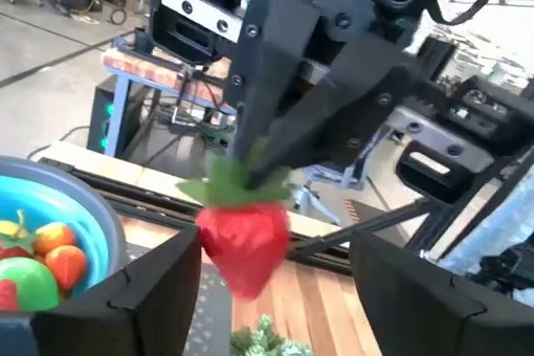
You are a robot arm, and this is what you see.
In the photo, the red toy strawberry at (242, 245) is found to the left of the gripper.
